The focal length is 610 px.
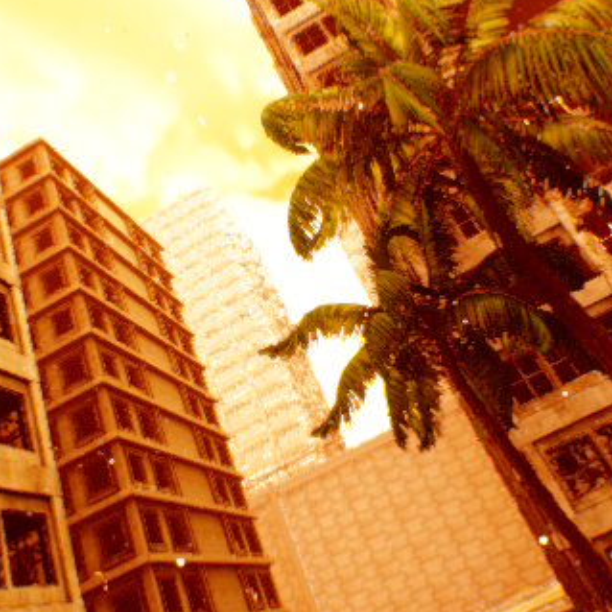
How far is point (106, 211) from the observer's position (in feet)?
146

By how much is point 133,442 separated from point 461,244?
61.2ft

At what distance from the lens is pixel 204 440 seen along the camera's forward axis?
40.5 m

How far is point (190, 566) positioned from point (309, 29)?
1043 inches

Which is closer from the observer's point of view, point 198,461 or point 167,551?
point 167,551

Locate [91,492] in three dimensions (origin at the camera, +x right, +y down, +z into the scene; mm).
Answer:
(-10296, 8890, 28867)

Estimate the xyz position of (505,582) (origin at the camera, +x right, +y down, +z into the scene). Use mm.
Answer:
(18275, 25499, 57194)

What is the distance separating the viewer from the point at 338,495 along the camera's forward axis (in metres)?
64.5

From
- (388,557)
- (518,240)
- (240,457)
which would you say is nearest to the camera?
(518,240)

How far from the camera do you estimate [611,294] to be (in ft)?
65.4

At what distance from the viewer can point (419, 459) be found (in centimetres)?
6352

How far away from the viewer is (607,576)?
26.7ft

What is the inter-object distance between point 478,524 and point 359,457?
523 inches

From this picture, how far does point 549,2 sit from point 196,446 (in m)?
31.2

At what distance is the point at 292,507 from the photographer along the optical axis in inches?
2579

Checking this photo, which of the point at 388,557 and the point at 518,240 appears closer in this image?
the point at 518,240

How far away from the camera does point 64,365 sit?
105 ft

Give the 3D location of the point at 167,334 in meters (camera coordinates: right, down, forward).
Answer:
(-9.97, 2.08, 43.61)

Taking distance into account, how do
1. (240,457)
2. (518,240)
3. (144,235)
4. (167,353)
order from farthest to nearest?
(240,457) > (144,235) > (167,353) > (518,240)

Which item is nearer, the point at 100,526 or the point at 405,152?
the point at 405,152

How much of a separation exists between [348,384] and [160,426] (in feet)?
87.4

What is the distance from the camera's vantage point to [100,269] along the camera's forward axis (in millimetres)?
37402

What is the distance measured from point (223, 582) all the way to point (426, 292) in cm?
2826
